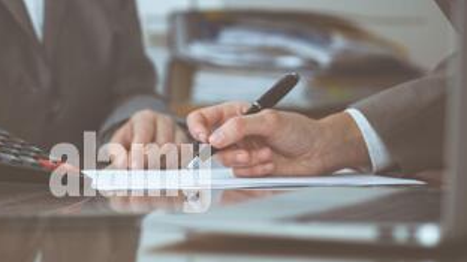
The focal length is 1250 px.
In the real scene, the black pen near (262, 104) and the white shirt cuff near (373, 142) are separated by 10.7 cm, point to point.
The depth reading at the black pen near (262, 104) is 114.4 cm.
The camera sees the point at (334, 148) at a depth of 115.3 cm.
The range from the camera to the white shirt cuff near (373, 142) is 113.8 cm.
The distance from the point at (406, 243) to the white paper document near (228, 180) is 28.3 cm.
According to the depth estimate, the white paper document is 101.2 cm from the camera.
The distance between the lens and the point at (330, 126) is 115.4 cm.
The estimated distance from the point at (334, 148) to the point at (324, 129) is 2.1 cm.
